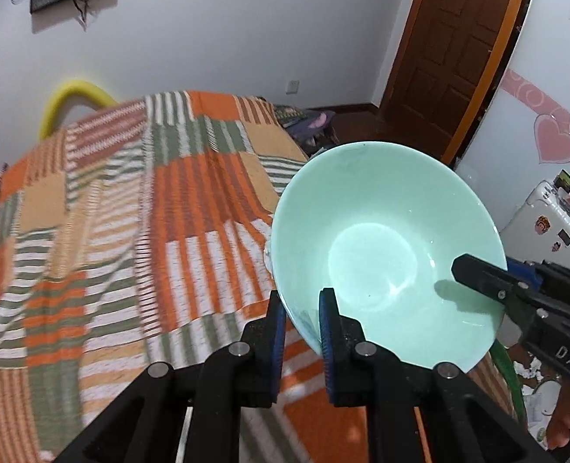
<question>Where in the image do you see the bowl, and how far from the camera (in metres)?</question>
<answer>(385, 247), 0.17 m</answer>
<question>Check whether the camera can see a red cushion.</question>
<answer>nope</answer>
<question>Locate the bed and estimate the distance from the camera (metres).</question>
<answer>(129, 226), 0.31 m</answer>
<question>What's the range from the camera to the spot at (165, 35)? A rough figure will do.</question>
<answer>The camera is 0.90 m from the spot at (165, 35).</answer>
